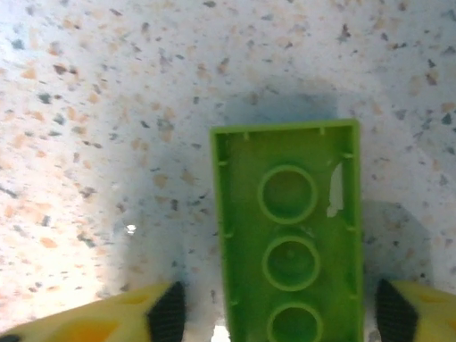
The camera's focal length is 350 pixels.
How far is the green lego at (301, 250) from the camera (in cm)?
7.9
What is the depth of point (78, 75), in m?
0.086
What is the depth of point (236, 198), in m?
0.079
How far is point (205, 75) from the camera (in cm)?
8.6
